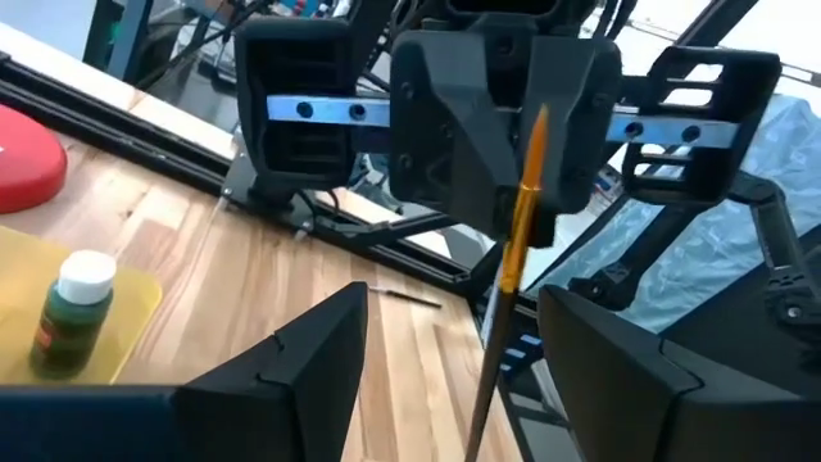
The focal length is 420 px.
Operator: Pushing the thin dark-handled paintbrush in a straight line until it touches the green bottle at pixel (81,290): which way does the thin dark-handled paintbrush travel in the camera's view, right or left?
Robot: left
Operator: To keep a napkin apart from the green bottle at pixel (81,290), which side of the photo, left or right, should it be placed on?
Robot: right
